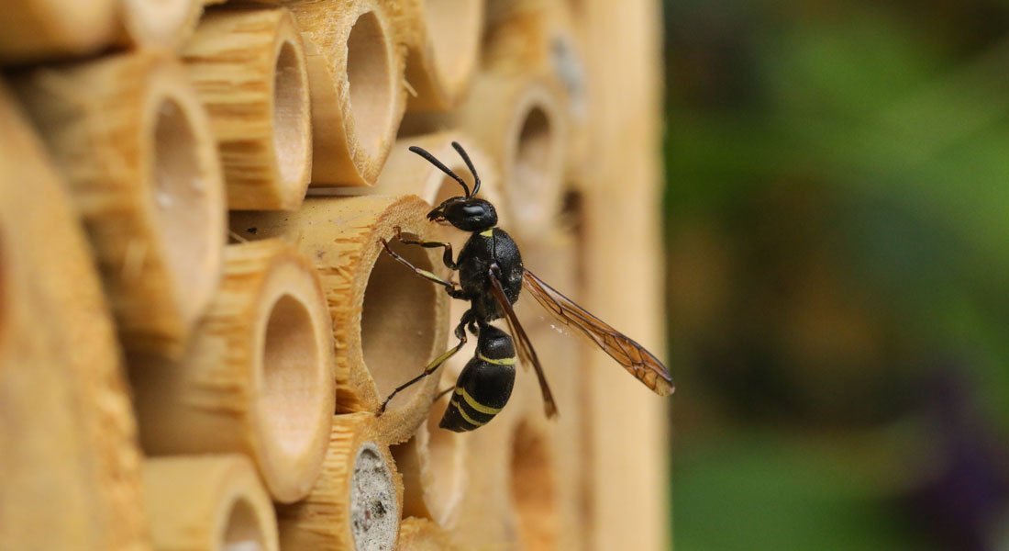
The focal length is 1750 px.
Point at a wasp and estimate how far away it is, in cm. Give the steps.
Location: (493, 303)
Endpoints: (411, 148), (556, 412)
Size in the image = √((556 - 411)² + (412 - 148)²) = 301 px
Physical size ≈ 1.5 cm
Depth = focal length × physical size / size in the image = 1750 × 1.5 / 301 = 8.7 cm
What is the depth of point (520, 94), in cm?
9.7
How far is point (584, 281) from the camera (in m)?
0.112
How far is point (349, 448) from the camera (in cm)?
7.2
